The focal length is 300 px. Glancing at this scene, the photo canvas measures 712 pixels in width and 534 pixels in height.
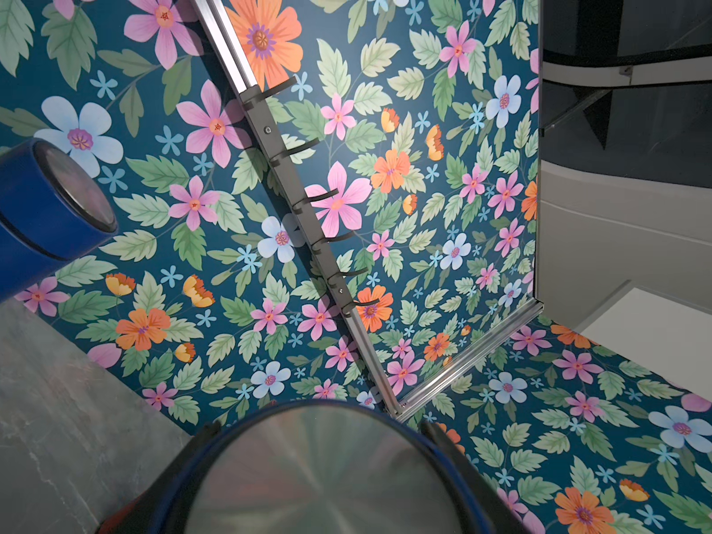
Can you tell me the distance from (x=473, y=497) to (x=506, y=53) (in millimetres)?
720

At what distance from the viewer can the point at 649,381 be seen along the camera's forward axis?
33.04 inches

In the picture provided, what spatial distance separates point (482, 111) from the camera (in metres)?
0.624

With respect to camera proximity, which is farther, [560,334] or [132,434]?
[560,334]

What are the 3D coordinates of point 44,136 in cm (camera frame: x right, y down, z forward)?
(-37.9, -14.9, 32.3)

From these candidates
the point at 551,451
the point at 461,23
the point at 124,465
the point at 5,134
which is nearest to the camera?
the point at 5,134

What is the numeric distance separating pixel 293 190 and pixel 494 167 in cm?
48.1

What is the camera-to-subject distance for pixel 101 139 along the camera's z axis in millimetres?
352

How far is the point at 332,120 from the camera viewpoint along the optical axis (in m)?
0.486

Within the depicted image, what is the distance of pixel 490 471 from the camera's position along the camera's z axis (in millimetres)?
750

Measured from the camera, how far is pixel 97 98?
0.336 m

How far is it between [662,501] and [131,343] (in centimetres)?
104.6

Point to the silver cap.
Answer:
(318,481)

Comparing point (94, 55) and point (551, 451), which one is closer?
point (94, 55)

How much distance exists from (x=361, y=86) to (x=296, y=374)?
1.799ft

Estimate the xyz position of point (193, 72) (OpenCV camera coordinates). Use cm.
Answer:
(-21.7, -24.1, 37.5)

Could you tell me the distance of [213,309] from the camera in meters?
0.510

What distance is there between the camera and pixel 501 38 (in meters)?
0.576
